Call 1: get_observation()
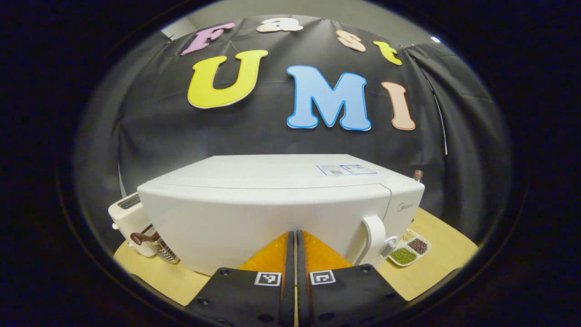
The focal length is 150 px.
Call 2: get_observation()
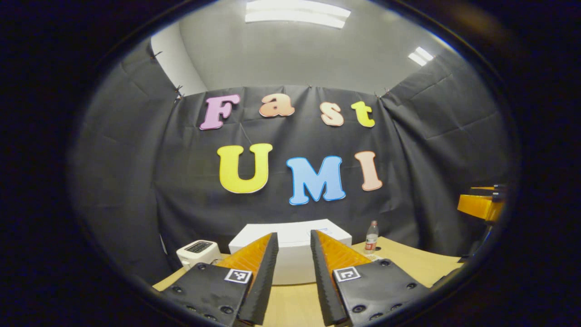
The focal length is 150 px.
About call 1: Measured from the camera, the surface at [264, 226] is 13 centimeters away.
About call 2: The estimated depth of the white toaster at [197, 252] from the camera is 43 centimeters.
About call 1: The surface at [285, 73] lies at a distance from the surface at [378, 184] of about 55 centimeters.
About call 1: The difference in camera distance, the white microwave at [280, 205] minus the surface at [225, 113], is -33 centimeters.
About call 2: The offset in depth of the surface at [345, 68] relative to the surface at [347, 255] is 184 centimeters.
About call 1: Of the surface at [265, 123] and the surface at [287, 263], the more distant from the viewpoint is the surface at [265, 123].
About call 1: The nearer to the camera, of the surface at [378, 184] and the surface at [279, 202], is the surface at [279, 202].
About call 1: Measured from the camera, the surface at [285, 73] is 46 centimeters away.
